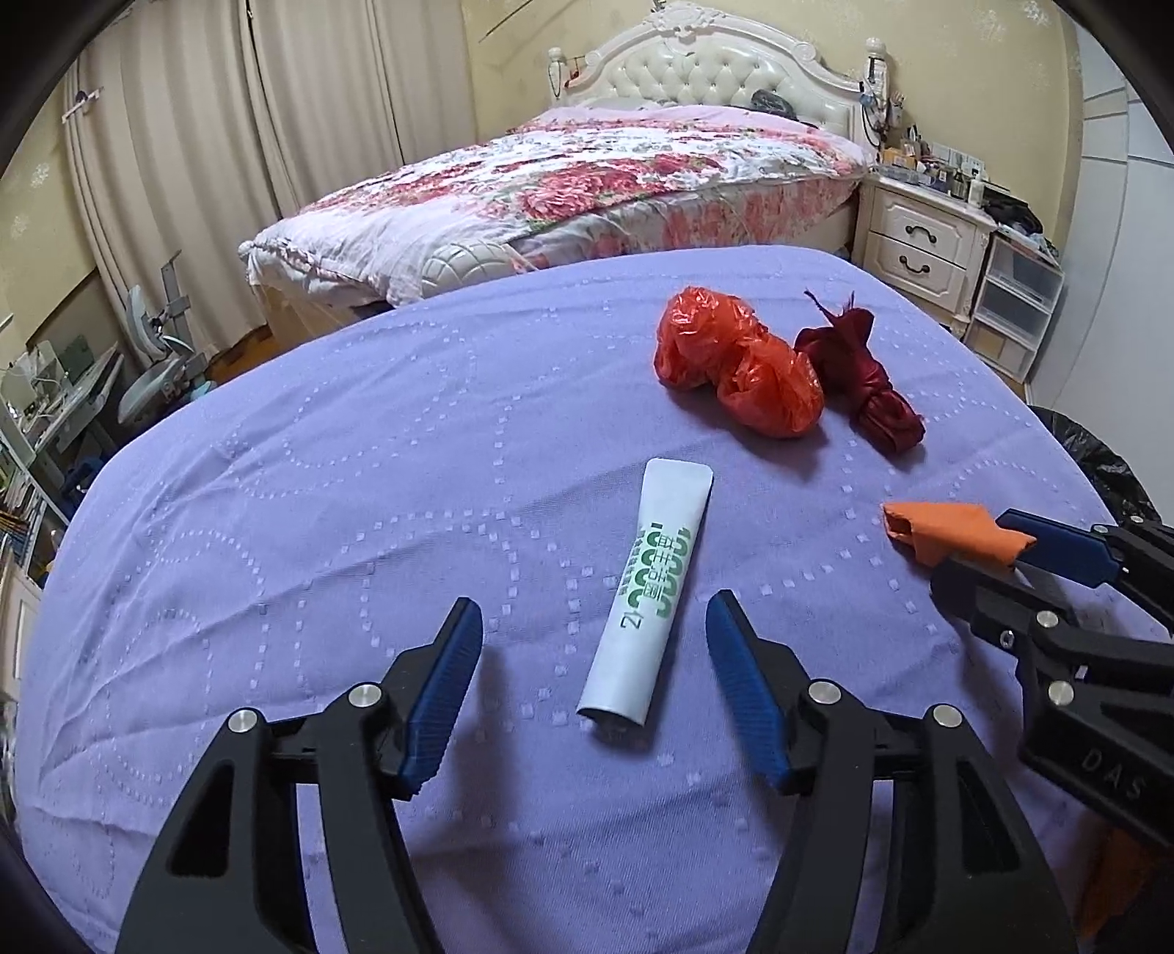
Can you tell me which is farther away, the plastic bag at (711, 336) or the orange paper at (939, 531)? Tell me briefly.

Looks like the plastic bag.

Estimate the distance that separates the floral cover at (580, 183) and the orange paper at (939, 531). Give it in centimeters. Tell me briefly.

58.5 centimeters or so.

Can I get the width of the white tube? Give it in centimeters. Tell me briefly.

Somewhere near 1.7 centimeters.

